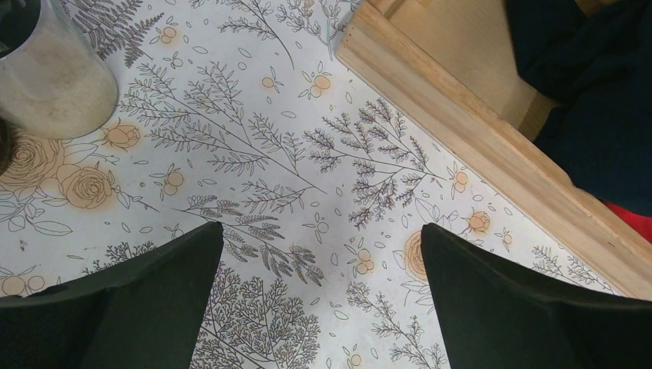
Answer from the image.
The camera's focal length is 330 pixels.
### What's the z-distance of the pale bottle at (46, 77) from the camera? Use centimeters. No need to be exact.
approximately 16 cm

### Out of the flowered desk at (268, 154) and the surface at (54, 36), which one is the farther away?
the flowered desk at (268, 154)

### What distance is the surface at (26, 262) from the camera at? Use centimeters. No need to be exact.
approximately 19 cm

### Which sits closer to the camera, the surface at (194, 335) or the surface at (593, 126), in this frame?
the surface at (194, 335)

